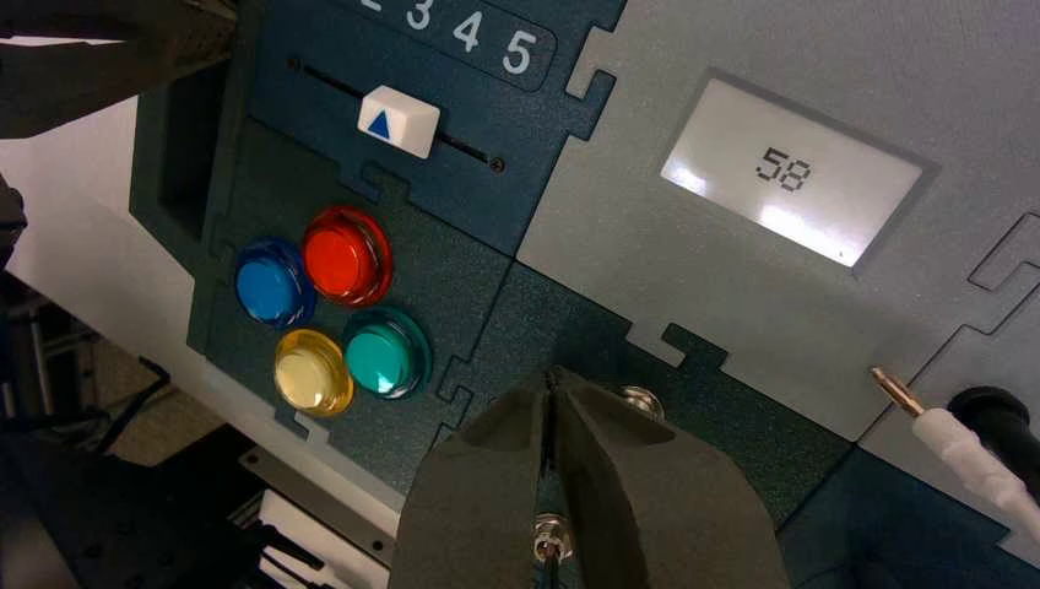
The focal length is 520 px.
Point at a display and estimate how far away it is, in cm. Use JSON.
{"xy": [763, 160], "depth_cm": 12.1}
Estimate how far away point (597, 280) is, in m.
0.142
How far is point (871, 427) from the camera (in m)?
0.128
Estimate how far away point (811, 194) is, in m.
0.120
